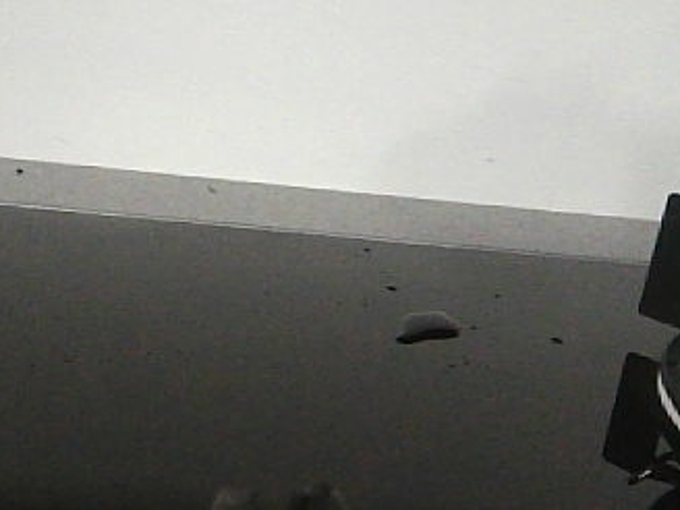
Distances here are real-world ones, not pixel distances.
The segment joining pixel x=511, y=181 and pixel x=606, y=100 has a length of 6.6 centimeters.
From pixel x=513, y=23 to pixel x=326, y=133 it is 11.4 centimeters.
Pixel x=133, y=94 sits 54.1 centimeters from the camera.
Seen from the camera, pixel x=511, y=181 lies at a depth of 58.2 centimeters.
